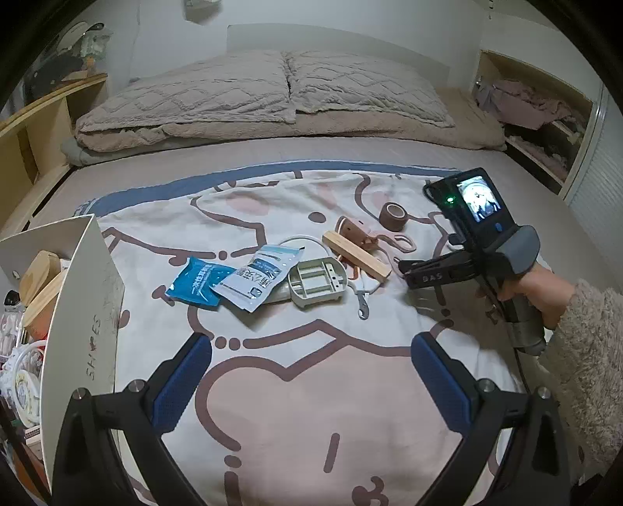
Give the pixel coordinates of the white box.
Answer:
[83, 311]

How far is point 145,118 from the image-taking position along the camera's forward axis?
1.527 feet

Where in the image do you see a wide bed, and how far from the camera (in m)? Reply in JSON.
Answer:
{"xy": [311, 152], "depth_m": 0.553}

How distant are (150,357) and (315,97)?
75.9 centimetres

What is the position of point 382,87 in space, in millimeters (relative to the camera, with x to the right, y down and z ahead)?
(260, -633, 644)

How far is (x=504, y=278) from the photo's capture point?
15.7cm

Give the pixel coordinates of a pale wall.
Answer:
[350, 19]

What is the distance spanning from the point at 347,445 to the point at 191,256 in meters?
0.27

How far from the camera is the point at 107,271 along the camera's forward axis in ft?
0.64

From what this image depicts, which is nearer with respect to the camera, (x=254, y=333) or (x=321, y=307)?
(x=254, y=333)

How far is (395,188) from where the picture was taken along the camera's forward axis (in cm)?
38.9

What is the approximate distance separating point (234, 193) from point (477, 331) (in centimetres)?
38.8

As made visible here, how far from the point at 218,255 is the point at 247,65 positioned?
2.386ft

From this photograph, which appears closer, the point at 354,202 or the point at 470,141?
the point at 354,202

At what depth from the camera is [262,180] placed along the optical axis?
14.00 inches

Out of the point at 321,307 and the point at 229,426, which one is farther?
the point at 321,307

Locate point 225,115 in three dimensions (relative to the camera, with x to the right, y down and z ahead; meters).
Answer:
(-0.238, -0.424, 0.545)

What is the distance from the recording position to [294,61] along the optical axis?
61.7cm

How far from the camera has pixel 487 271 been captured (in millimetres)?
173

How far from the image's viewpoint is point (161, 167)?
18.13 inches
